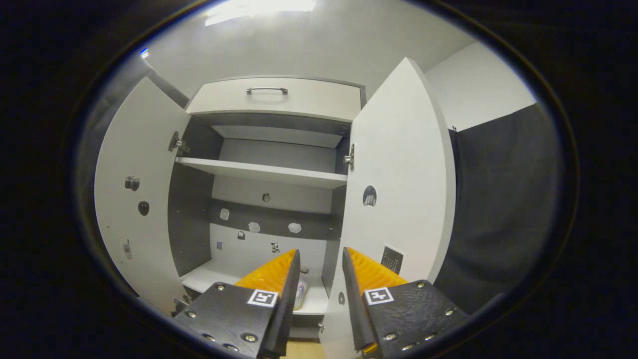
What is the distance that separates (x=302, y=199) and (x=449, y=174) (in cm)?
54.7

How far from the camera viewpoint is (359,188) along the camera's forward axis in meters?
0.276

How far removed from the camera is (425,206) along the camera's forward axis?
114 mm

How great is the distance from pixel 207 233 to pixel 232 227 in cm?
12.4

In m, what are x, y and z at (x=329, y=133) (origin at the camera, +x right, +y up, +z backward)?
(0.027, 0.160, -0.432)

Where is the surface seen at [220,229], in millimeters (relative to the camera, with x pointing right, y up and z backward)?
(-413, -215, -548)

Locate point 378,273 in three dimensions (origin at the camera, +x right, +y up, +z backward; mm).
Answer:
(41, -72, -91)

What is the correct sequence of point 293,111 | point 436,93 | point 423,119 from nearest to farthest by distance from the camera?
1. point 423,119
2. point 293,111
3. point 436,93

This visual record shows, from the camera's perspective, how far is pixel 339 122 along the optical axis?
0.366 meters

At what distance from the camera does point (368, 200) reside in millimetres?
232

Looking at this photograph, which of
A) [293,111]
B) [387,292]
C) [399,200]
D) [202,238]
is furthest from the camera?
[202,238]

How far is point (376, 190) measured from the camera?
0.698 ft

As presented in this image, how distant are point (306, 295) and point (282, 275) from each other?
20.12 inches

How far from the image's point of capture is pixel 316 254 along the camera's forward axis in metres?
0.585

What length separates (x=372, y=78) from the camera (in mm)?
1283

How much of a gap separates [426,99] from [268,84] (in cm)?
40.5

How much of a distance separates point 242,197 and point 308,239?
321 millimetres

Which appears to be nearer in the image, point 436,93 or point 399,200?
point 399,200

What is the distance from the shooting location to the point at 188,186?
15.51 inches

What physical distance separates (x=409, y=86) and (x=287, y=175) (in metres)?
0.328

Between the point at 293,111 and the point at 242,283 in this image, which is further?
the point at 293,111

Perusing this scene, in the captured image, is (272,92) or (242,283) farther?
(272,92)

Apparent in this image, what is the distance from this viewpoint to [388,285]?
0.074m
